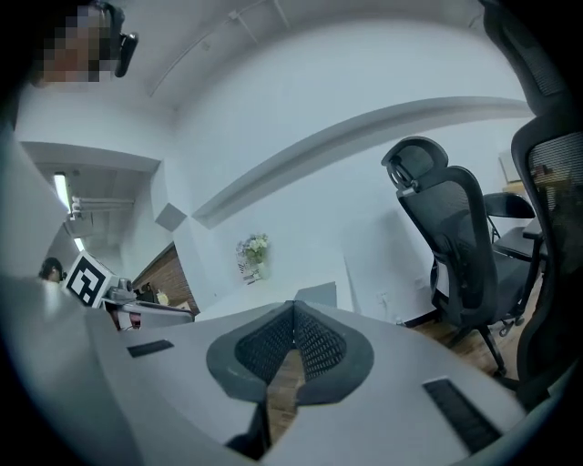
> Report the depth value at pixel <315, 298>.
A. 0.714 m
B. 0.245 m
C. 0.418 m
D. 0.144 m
C. 0.418 m
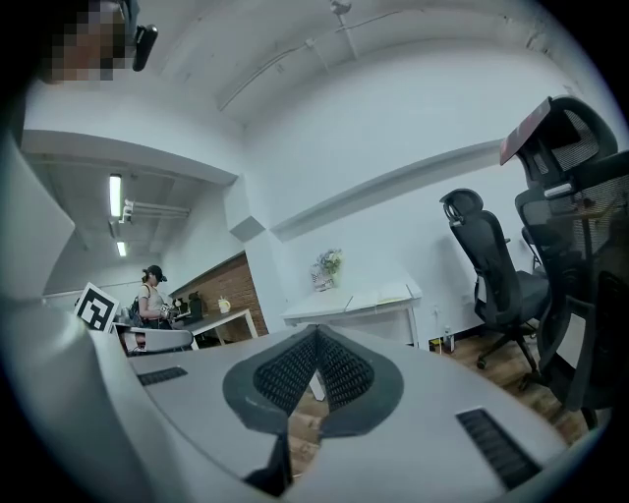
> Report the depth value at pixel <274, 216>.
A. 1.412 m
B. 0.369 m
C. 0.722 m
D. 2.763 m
A. 1.412 m
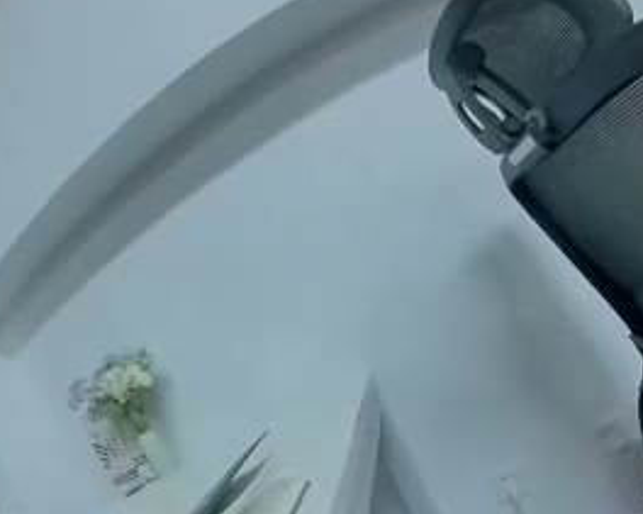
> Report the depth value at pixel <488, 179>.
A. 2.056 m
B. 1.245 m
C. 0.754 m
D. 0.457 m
C. 0.754 m
